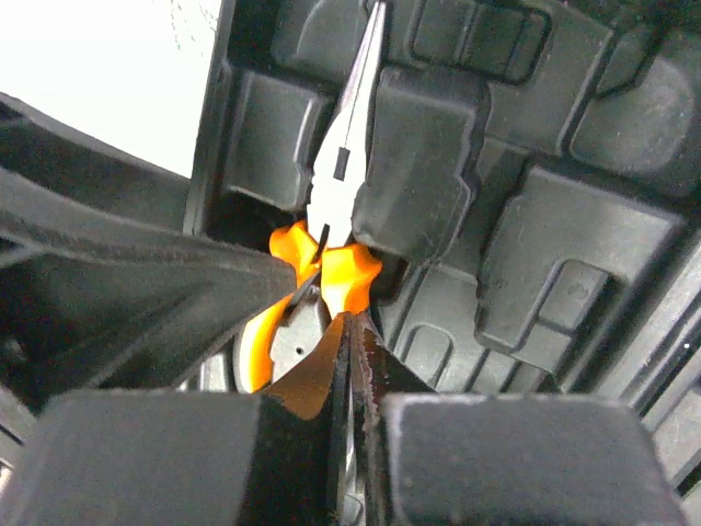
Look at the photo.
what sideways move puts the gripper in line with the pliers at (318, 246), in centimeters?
left 1.2
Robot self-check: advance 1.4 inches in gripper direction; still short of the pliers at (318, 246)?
no
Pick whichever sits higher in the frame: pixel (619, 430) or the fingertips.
the fingertips
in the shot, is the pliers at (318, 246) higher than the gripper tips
yes
